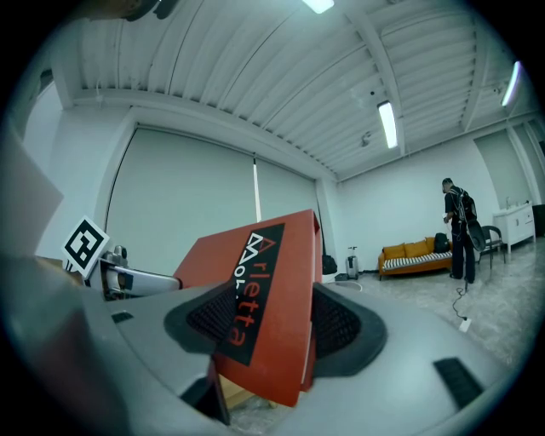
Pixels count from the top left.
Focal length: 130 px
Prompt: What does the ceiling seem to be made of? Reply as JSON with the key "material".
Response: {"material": "corrugated metal"}

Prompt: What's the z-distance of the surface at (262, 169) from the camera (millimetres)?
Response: ~2008 mm

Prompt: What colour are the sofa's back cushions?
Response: The sofa's back cushions are a mustard or orange-brown colour.

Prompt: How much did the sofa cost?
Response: I can't tell the sofa's price from a photo.

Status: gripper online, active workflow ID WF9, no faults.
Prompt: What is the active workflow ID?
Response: WF9

